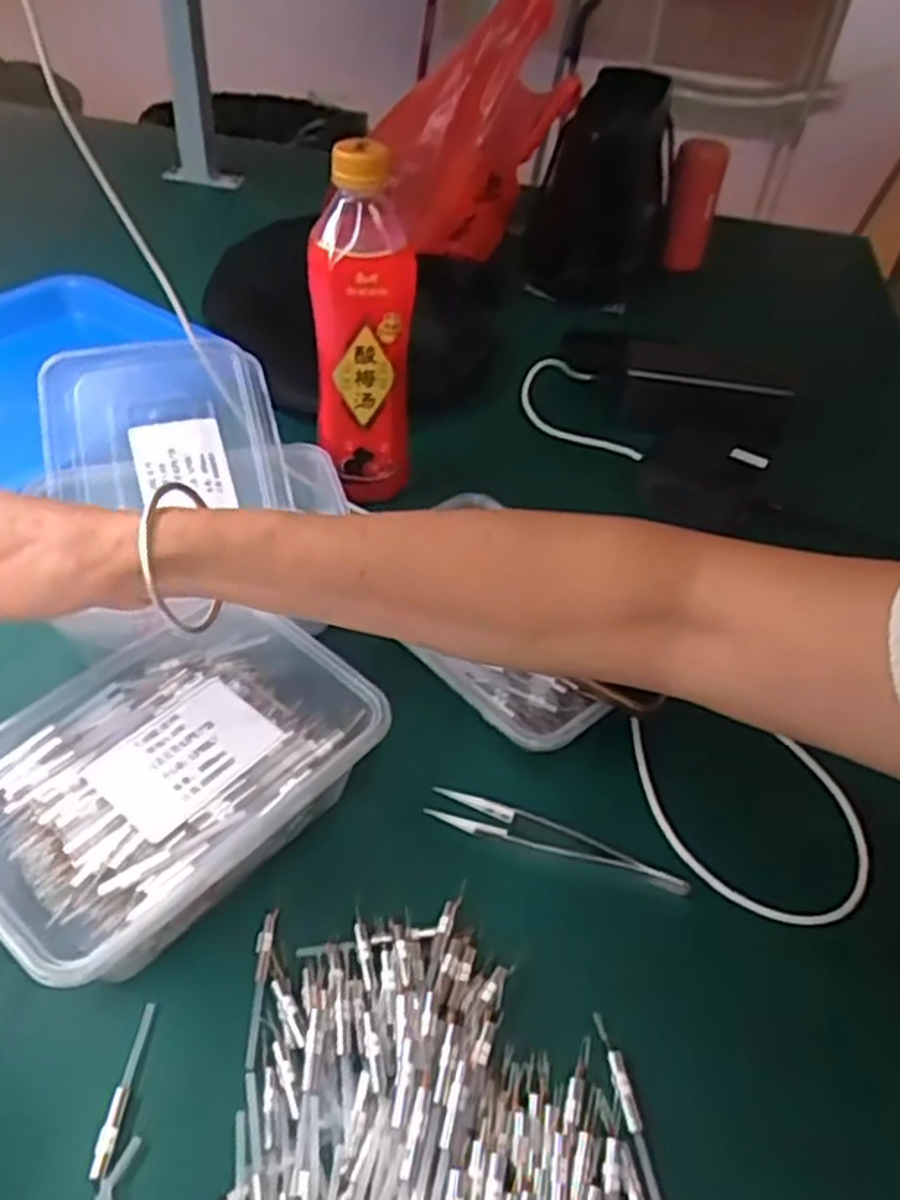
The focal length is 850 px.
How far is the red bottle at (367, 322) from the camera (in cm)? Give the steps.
Opposite edges: (361, 136), (361, 504)
Actual span parallel to the image plane: about 22.4 cm
Span in pixels = 504 - 136 = 368 px
Depth = focal length * actual span / span in pixels = 850 * 22.4 / 368 = 51.7 cm
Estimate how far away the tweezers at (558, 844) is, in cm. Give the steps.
Opposite edges: (424, 808), (690, 886)
Actual span parallel to the image plane: about 13.2 cm
Span in pixels = sqrt((690 - 424)^2 + (886 - 808)^2) = 277 px
Depth = focal length * actual span / span in pixels = 850 * 13.2 / 277 = 40.5 cm
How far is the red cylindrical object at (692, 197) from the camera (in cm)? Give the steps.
Opposite edges: (707, 138), (673, 272)
Actual span parallel to the image plane: about 13.9 cm
Span in pixels = sqrt((707 - 673)^2 + (272 - 138)^2) = 138 px
Depth = focal length * actual span / span in pixels = 850 * 13.9 / 138 = 85.6 cm
